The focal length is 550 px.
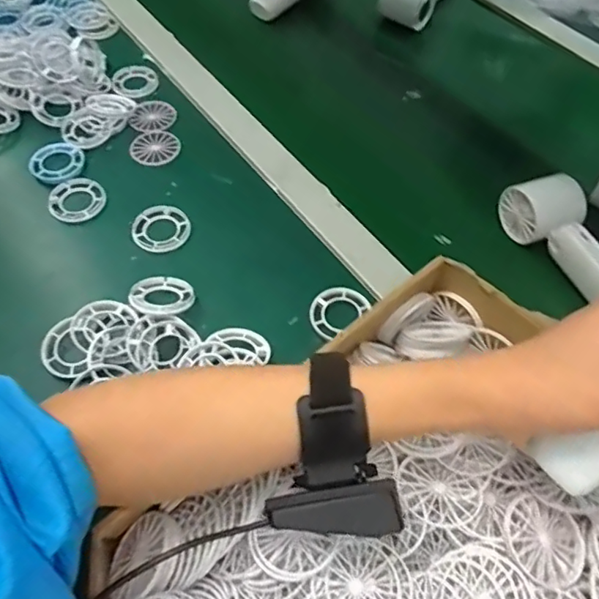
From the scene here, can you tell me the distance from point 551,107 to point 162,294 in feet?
2.756

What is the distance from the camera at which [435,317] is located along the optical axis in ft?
1.442

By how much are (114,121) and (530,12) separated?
582mm

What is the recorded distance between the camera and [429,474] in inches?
14.13

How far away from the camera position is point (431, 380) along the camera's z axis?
289 mm

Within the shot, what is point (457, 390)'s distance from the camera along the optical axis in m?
0.288

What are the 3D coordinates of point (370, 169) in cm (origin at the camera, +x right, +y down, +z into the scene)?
(11.6, -21.5, 89.4)

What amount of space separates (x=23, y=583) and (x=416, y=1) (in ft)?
2.356

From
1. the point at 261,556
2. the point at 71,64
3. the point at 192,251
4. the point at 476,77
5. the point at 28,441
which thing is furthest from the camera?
the point at 476,77

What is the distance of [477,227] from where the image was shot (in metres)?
0.942

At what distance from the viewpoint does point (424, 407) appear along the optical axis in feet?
0.955

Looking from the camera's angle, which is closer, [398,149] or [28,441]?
[28,441]

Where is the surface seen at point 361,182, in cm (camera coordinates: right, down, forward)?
(10.3, -19.5, 90.5)

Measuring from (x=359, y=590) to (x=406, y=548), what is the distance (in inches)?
1.72

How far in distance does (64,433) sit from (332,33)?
675mm

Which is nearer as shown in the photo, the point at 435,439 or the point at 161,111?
the point at 435,439

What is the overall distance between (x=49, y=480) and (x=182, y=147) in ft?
1.342

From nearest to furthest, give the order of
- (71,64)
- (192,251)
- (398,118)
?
(192,251) < (71,64) < (398,118)

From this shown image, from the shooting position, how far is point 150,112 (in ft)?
1.993

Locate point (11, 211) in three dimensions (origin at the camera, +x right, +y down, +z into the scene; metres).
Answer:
(-0.287, -0.088, 0.548)

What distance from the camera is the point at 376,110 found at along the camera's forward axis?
0.839 m

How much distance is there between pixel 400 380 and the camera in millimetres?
290
